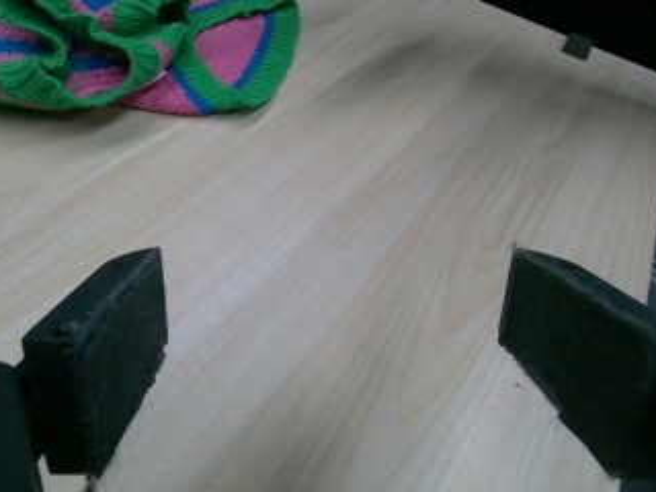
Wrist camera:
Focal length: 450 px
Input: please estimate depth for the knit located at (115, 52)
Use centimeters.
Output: I'd say 21.6 centimeters.
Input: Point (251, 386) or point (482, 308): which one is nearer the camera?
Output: Point (251, 386), I think.
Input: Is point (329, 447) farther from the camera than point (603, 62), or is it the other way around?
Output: Farther: point (603, 62)
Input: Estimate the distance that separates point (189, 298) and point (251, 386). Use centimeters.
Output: My estimate is 4.1 centimeters.
